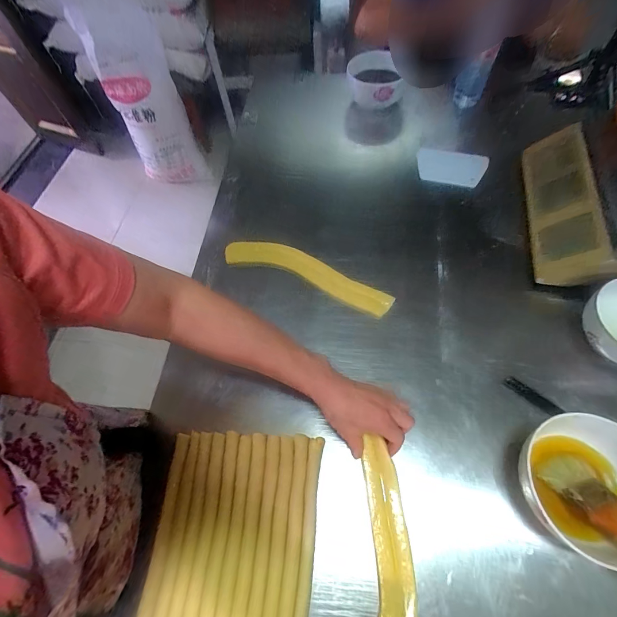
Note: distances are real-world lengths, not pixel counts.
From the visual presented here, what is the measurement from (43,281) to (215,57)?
201.2cm

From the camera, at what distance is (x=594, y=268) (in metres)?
0.495

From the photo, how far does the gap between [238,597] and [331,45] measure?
1.889 meters

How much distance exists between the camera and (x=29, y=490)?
0.191m

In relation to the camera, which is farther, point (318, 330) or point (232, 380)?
point (318, 330)

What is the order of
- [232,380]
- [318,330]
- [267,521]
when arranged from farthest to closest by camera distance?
[318,330]
[232,380]
[267,521]

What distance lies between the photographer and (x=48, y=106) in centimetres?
210.0

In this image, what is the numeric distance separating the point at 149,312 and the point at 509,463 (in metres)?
0.491

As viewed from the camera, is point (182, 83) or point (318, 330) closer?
point (318, 330)

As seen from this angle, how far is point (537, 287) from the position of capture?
58.6 centimetres

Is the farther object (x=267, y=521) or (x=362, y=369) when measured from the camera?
(x=362, y=369)

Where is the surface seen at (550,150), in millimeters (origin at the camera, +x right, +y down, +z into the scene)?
(501, -327, 677)

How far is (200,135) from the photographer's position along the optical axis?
2110 mm

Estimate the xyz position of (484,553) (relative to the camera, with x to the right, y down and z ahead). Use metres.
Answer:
(0.216, 0.300, 0.400)

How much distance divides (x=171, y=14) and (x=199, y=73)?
0.872ft

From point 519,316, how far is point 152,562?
674 mm

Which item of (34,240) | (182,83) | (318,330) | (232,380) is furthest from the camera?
(182,83)

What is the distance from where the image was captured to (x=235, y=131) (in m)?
2.007

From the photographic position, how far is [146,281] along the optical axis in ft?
1.052

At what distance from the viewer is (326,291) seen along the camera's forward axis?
0.587 metres

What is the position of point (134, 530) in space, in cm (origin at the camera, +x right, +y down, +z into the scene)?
(-20.1, 25.7, 37.8)

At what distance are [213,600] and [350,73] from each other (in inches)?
45.35

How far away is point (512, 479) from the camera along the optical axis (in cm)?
43.2
